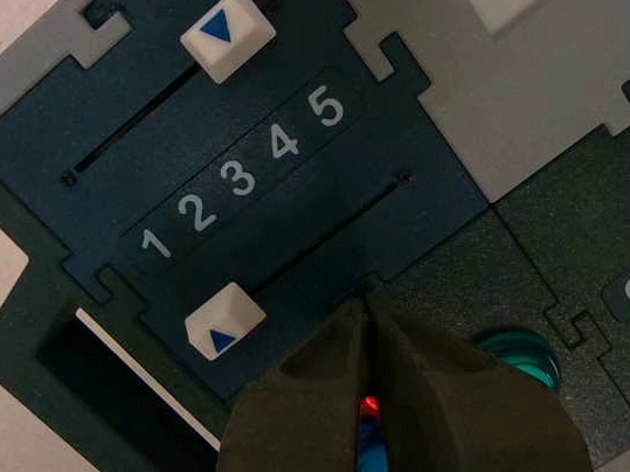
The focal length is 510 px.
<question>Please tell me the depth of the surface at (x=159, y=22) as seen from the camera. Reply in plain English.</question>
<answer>Close to 12.5 cm.</answer>
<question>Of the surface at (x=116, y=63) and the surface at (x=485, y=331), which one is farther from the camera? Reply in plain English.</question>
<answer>The surface at (x=485, y=331) lies farther out.</answer>
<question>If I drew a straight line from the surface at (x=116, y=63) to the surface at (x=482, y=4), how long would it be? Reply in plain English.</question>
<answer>I'd say 9.3 cm.</answer>
